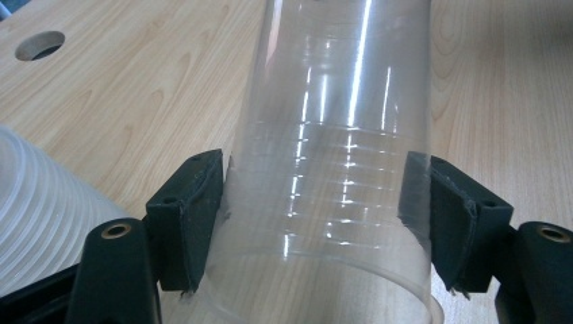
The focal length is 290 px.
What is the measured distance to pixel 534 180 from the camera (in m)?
0.18

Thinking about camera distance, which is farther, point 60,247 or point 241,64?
point 241,64

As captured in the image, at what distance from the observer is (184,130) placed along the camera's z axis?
0.23m

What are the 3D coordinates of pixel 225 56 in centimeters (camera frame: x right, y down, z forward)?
(-5.6, -9.8, 27.0)

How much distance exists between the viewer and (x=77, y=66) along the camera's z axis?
0.28 m

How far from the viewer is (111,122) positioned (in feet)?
0.78

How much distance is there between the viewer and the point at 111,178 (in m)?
0.21

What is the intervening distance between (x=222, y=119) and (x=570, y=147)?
0.792 ft

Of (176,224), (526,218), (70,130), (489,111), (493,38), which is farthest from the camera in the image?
(493,38)

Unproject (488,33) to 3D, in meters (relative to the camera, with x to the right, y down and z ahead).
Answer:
(0.182, -0.116, 0.260)

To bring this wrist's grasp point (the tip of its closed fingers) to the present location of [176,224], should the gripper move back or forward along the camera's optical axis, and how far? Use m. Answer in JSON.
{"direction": "back", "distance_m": 0.039}

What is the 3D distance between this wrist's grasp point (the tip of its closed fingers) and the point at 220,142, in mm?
121

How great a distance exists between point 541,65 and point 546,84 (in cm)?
2.3

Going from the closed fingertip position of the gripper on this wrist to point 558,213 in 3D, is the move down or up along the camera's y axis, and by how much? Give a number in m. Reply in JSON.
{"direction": "down", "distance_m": 0.024}

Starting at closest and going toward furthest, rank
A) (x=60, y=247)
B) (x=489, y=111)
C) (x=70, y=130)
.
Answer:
(x=60, y=247), (x=489, y=111), (x=70, y=130)

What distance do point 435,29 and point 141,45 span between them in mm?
284

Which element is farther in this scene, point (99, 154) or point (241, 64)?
point (241, 64)

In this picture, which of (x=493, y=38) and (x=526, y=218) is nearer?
(x=526, y=218)

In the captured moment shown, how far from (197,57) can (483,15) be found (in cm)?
27.2

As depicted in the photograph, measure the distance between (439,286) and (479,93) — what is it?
0.505 ft

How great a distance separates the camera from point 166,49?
283 mm

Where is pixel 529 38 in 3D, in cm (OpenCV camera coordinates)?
(21.2, -10.8, 25.3)

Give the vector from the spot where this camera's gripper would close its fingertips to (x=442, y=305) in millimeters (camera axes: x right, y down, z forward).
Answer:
(69, 67, 35)

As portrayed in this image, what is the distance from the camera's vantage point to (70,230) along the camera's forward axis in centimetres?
11.8

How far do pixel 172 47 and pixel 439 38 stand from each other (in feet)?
0.82

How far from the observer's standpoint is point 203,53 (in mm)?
275

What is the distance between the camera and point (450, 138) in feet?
0.67
